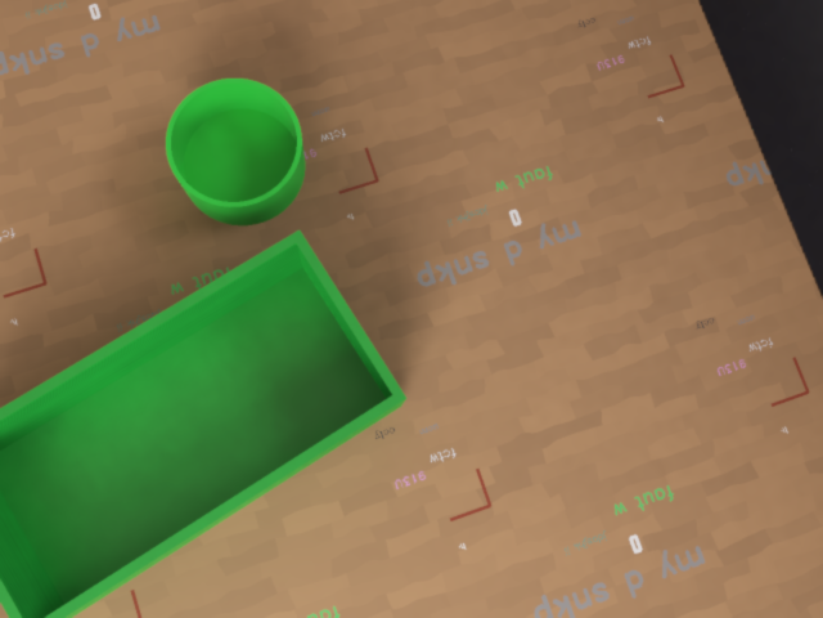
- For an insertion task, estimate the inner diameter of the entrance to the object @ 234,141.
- 2.9 inches
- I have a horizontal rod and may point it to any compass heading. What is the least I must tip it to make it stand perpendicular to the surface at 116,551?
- 90°
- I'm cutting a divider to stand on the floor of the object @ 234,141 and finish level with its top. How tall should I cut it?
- 1.5 inches
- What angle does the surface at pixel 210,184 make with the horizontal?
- 0°
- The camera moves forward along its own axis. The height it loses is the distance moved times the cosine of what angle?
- 10°
